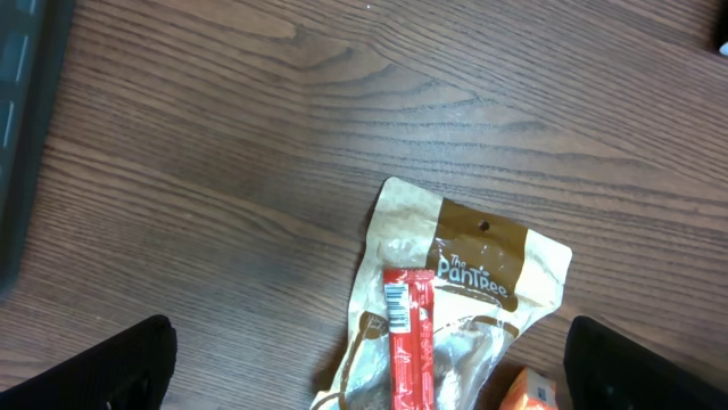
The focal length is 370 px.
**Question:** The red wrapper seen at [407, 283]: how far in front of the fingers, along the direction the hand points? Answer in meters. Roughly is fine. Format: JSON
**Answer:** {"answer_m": 0.13}

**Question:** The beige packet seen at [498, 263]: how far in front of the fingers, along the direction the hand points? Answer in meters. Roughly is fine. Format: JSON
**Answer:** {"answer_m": 0.14}

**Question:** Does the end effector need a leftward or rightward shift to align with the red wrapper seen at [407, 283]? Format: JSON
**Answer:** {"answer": "right"}

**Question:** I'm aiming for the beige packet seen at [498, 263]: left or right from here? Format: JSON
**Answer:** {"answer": "right"}

